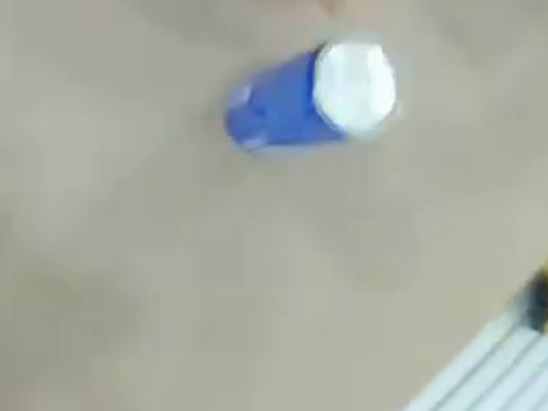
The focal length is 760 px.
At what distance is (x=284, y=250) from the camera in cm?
50.2

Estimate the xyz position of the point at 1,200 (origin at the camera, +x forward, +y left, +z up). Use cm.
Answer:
(43.3, 16.2, 0.5)

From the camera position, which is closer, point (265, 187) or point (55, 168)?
point (55, 168)

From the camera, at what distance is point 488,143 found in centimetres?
56.8

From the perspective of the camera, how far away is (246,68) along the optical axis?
0.495 m

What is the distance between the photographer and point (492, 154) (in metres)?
0.569

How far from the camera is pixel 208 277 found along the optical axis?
18.95 inches

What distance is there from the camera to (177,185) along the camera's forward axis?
47.5 cm

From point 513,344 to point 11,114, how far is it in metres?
0.545

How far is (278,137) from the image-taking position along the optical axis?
432 millimetres

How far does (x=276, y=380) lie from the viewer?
497mm

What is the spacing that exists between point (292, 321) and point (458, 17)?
0.861 ft

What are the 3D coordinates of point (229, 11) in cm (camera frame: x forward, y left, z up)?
(49.1, 2.7, 12.9)

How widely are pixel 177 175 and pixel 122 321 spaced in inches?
3.88

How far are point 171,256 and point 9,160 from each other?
0.385 feet

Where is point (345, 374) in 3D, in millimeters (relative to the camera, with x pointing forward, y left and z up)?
(518, -51, -116)

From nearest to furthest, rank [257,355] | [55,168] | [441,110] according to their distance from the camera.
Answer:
[55,168] < [257,355] < [441,110]

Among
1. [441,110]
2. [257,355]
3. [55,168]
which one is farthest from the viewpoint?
[441,110]

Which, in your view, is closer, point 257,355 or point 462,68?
point 257,355

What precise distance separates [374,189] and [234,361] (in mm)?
154

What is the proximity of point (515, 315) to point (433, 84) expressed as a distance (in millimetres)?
308

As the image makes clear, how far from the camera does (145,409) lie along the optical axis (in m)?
0.463

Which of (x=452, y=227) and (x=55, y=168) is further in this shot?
(x=452, y=227)
